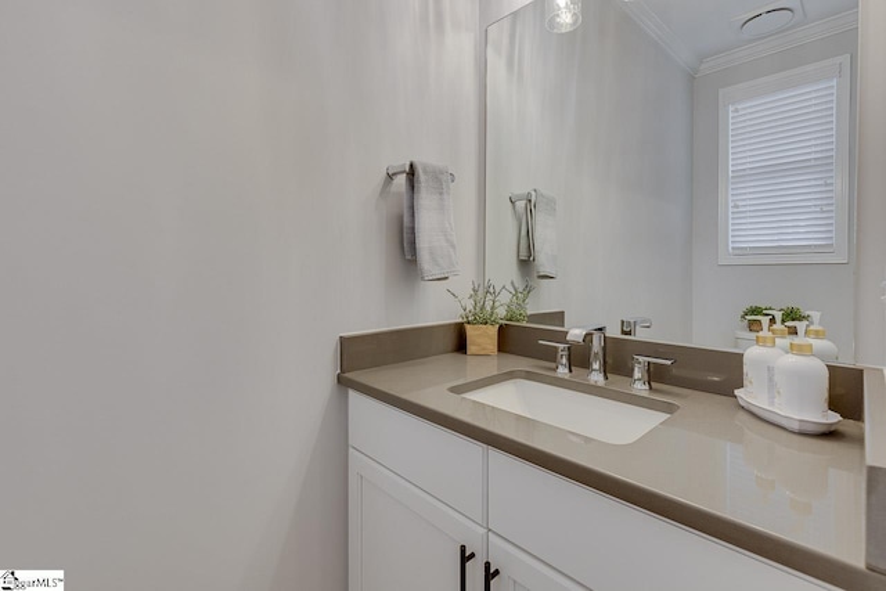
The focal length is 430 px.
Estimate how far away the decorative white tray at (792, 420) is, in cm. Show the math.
Endpoints: (734, 394), (841, 421)
Physical size ≈ 19.1 cm
Size in pixels = √((841 - 734)² + (421 - 394)²) = 110 px
Depth = focal length · physical size / size in pixels = 430 · 19.1 / 110 = 74.7 cm
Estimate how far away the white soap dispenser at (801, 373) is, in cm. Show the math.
Endpoints: (804, 336), (804, 419)
Physical size ≈ 14.3 cm
Size in pixels = 419 - 336 = 83 px
Depth = focal length · physical size / size in pixels = 430 · 14.3 / 83 = 74.1 cm
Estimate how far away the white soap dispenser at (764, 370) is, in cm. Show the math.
Endpoints: (767, 328), (751, 401)
Physical size ≈ 14.5 cm
Size in pixels = √((767 - 751)² + (401 - 328)²) = 75 px
Depth = focal length · physical size / size in pixels = 430 · 14.5 / 75 = 83.1 cm
